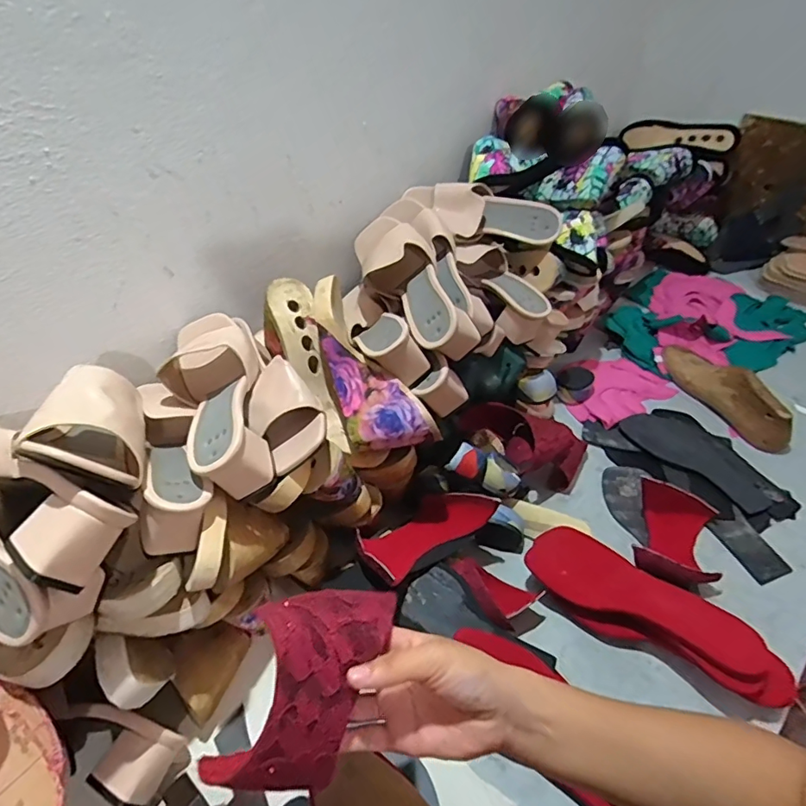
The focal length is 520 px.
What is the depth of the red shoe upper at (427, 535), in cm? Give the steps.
Opposite edges: (371, 571), (483, 495)
True size ≈ 15.4 cm
Size in pixels = √((483 − 371)² + (571 − 495)²) = 135 px
Depth = focal length × true size ÷ size in pixels = 520 × 15.4 ÷ 135 = 59.3 cm
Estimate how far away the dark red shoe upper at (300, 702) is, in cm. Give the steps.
Opposite edges: (338, 589), (259, 791)
True size ≈ 13.5 cm
Size in pixels = √((338 − 259)² + (791 − 589)²) = 217 px
Depth = focal length × true size ÷ size in pixels = 520 × 13.5 ÷ 217 = 32.4 cm
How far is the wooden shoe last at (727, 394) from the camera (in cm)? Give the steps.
Opposite edges: (664, 347), (790, 448)
True size ≈ 25.1 cm
Size in pixels = √((790 − 664)² + (448 − 347)²) = 161 px
Depth = focal length × true size ÷ size in pixels = 520 × 25.1 ÷ 161 = 81.1 cm
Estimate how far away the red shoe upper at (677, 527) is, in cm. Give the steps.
Opposite edges: (678, 488), (678, 586)
True size ≈ 11.9 cm
Size in pixels = 586 − 488 = 98 px
Depth = focal length × true size ÷ size in pixels = 520 × 11.9 ÷ 98 = 63.1 cm
